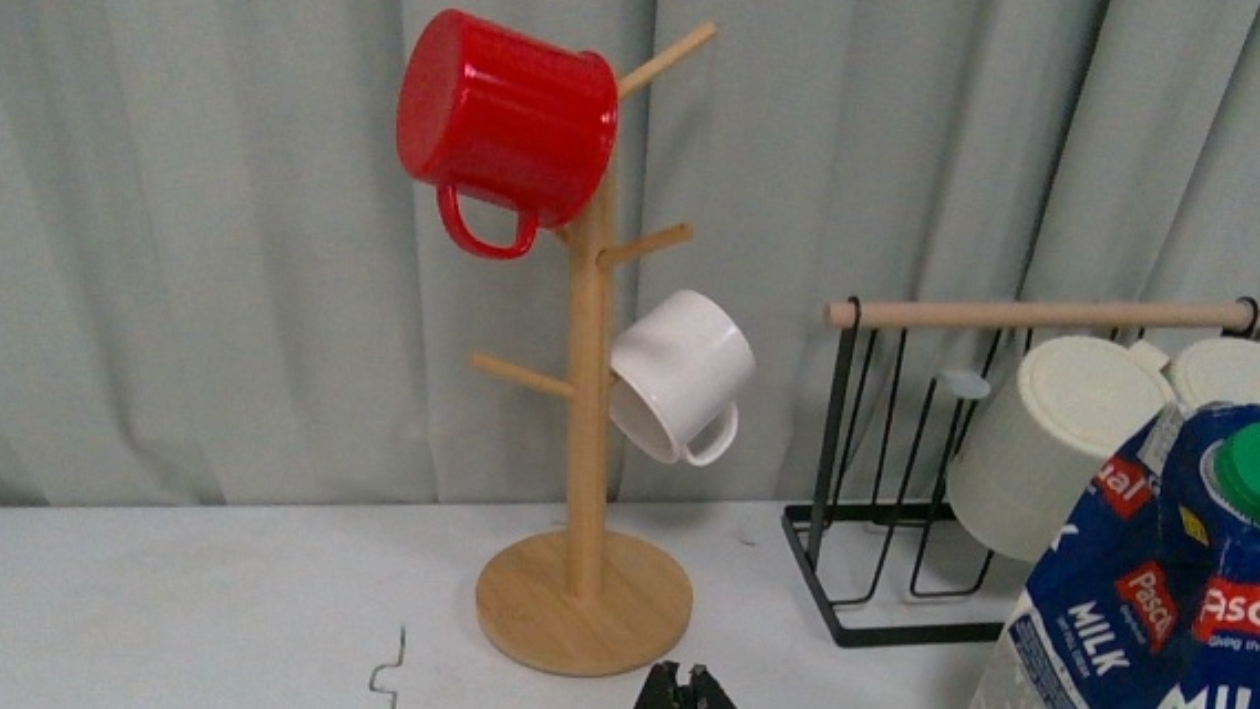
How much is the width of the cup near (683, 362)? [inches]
3.4 in
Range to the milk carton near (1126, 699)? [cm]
29.2 cm
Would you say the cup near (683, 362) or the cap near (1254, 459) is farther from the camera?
the cup
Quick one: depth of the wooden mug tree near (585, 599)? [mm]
508 mm
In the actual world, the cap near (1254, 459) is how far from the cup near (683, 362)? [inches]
9.7 in
